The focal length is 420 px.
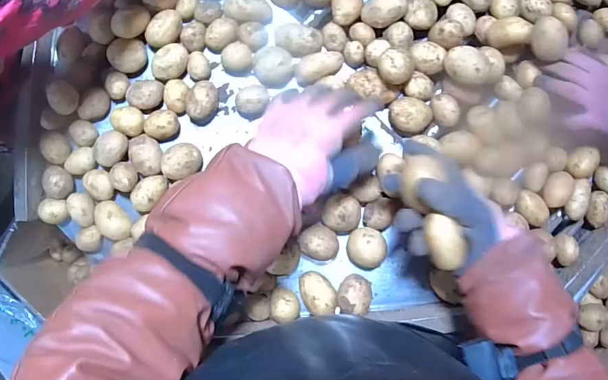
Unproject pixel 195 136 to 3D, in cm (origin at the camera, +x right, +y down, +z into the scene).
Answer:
(-14.1, -7.3, 54.3)

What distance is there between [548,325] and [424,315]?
0.205m

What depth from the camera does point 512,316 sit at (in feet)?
1.103

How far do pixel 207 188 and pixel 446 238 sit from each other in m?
0.224

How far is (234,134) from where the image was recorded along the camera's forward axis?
543 mm

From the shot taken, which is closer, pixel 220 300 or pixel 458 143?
pixel 220 300

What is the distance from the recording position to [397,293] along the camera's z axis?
0.551 meters

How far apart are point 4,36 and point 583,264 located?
0.722m

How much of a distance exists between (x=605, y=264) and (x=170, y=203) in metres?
0.588

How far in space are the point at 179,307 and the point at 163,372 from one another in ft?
0.160

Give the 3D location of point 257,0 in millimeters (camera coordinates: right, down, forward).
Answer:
(-57, -247, 501)

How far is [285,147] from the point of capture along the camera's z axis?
395 millimetres

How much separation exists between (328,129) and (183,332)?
226mm

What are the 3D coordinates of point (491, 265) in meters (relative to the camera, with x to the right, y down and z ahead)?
(0.176, 0.064, 0.361)

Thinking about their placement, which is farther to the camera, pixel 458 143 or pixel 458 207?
pixel 458 143

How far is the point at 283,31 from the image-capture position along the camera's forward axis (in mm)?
503

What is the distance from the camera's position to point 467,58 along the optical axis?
1.518 feet

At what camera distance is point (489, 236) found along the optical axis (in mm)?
369

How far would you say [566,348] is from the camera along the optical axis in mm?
318

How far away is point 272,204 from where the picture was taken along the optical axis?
0.347 meters
